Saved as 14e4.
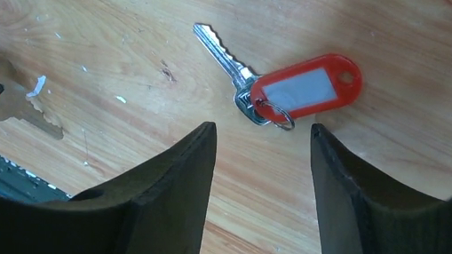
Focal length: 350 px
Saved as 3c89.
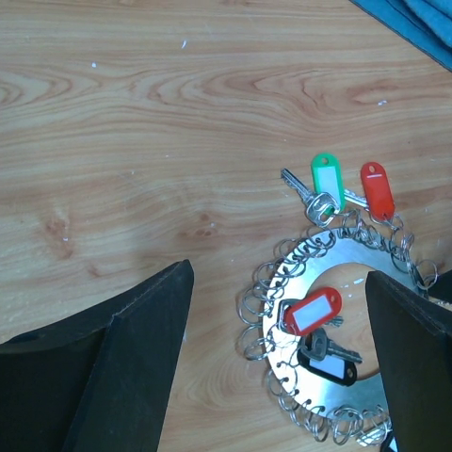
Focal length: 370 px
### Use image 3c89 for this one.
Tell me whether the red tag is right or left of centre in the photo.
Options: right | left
right

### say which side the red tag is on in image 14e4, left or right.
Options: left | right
right

